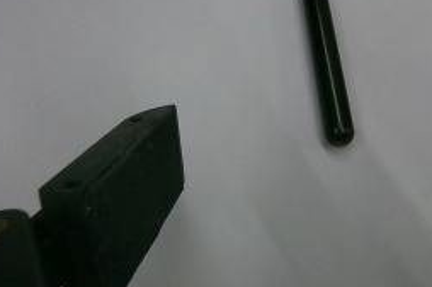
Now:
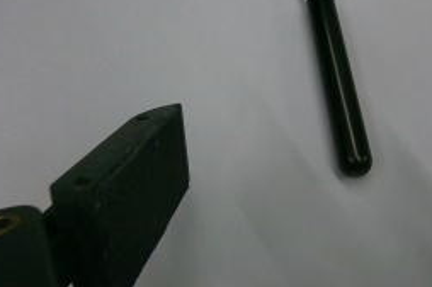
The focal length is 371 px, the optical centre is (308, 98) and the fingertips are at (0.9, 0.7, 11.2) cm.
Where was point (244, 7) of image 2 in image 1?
out of view
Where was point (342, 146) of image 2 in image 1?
[329, 121]
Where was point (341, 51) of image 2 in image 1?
[331, 40]
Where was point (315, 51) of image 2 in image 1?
[308, 37]
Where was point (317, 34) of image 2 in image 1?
[310, 22]
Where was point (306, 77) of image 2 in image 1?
[299, 60]
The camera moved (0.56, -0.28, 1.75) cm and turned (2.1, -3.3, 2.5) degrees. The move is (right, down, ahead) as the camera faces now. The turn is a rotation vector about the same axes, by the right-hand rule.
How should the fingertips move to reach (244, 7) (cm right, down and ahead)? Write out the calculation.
In image 1: out of view, so can't triangulate
Estimated depth ≈ 15.6 cm
Right of the camera = (x - centre x) × depth / focal length = (244 - 308) × 15.6 / 371 = -2.7 cm
Down from the camera = (y - centre y) × depth / focal length = (7 - 98) × 15.6 / 371 = -3.8 cm
From the fingertips = (right, down, depth) - fingertips = (-2.7, -3.8, 15.6) - (0.9, 0.7, 11.2) = (-3.6, -4.5, 4.4) cm
Between the fingers? no
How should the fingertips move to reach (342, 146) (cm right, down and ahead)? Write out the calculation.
In image 1: (329, 121)
Lens distortion: small
Corrected for the turn = (329, 121) rotated by (-2.1, 3.3, -2.5) degrees = (352, 133)
Disparity in y = 133 - 146 = -13 px
Pixels from centre = 133 - 98 = 35 px
Depth = (focal length × move down - pixels from centre × move ahead) / disparity = (371 × (-0.28) - 35 × 1.75) / (-13) = (-103.88 - 61.25) / (-13) = -165.13 / (-13) = 12.7 cm
Right of the camera = (x - centre x) × depth / focal length = (342 - 308) × 12.7 / 371 = 1.2 cm
Down from the camera = (y - centre y) × depth / focal length = (146 - 98) × 12.7 / 371 = 1.6 cm
From the fingertips = (right, down, depth) - fingertips = (1.2, 1.6, 12.7) - (0.9, 0.7, 11.2) = (0.3, 0.9, 1.5) cm
Between the fingers? maybe
